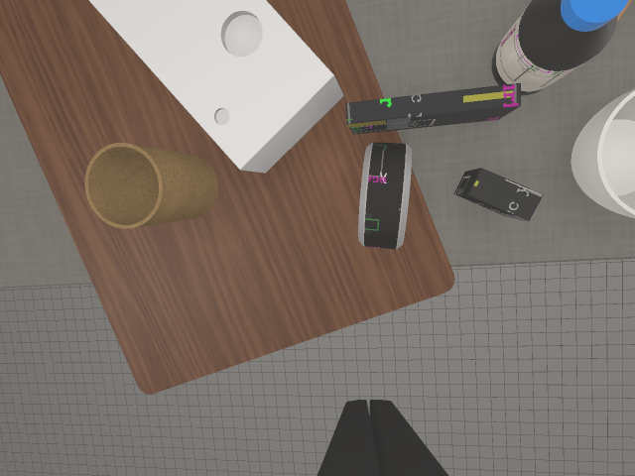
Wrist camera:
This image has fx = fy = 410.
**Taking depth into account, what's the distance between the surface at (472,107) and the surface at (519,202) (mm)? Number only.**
77

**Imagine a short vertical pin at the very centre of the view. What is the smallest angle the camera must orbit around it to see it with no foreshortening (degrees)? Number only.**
78

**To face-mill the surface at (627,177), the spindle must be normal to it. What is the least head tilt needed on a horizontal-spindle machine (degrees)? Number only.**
90

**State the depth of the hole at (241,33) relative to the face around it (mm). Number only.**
8

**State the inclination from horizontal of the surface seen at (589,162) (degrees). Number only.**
88

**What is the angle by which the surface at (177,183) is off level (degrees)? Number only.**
90

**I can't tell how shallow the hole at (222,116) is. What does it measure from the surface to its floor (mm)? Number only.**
4

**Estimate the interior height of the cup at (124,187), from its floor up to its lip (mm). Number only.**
98

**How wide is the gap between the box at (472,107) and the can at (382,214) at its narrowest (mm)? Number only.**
13

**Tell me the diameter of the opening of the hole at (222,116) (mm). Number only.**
13

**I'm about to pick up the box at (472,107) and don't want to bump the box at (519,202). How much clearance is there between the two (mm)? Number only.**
41

